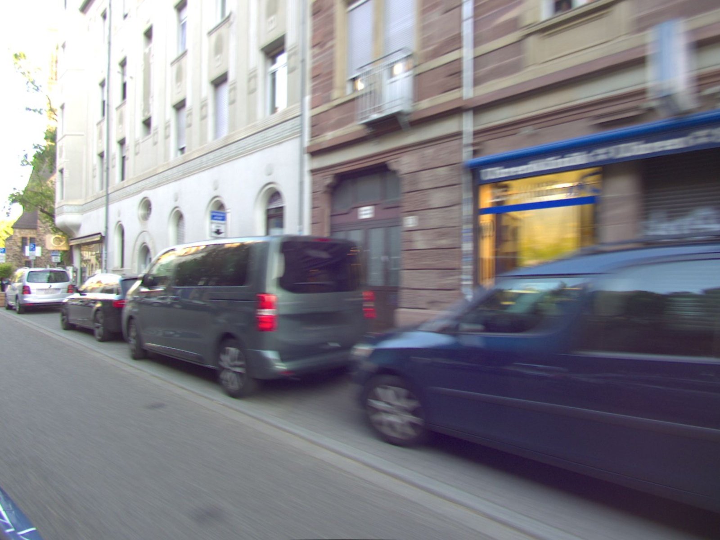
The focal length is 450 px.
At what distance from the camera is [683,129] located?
548 cm

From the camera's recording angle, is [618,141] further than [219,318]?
Yes

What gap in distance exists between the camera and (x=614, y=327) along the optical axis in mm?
2792

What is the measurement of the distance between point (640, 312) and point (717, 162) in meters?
4.14

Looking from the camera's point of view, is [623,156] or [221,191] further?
[221,191]

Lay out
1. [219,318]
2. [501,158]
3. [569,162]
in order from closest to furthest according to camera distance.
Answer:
1. [219,318]
2. [569,162]
3. [501,158]

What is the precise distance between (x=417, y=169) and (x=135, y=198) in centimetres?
1502

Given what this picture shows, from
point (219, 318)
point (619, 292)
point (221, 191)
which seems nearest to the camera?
point (619, 292)

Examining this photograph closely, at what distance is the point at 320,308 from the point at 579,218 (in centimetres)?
443

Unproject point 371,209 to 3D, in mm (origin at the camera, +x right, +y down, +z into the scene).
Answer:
(234, -1229, 9351)

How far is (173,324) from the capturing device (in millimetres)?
6139

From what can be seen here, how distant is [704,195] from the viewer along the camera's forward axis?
5.64 m

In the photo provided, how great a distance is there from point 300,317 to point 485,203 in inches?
161

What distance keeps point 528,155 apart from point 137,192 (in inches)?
655

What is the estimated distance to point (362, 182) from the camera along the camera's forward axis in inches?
420

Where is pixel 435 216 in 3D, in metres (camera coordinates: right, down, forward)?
(1.32, -0.92, 7.93)

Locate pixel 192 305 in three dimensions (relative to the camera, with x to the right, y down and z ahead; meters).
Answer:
(-2.19, 0.45, 5.80)

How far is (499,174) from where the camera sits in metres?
7.04

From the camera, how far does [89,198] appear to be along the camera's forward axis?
23474 mm

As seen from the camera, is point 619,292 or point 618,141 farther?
point 618,141

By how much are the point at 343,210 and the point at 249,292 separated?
5.27m

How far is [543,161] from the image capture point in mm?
6591

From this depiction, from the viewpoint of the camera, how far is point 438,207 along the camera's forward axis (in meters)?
7.88
